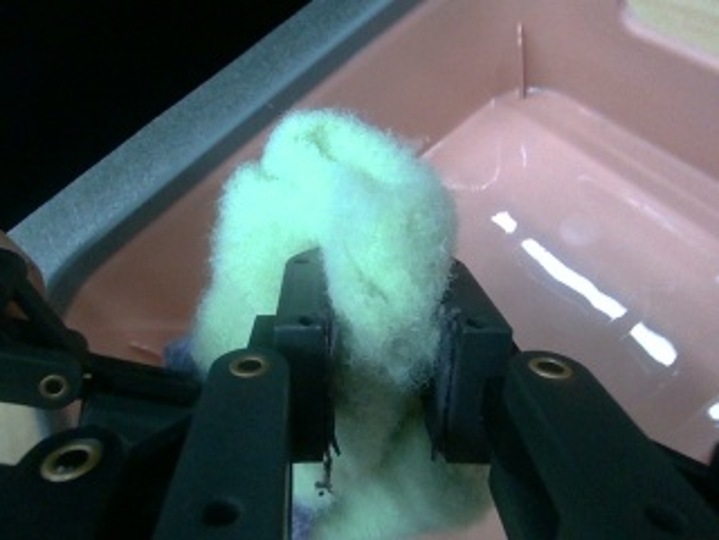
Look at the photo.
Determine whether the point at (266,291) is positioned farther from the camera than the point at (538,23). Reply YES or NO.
NO
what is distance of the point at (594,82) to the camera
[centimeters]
22.9
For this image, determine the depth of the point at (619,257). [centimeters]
21.1
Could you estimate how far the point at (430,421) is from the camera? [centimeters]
8.5
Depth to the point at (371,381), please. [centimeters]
8.4
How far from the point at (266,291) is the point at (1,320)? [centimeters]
4.6
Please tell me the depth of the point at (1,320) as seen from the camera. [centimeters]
7.9
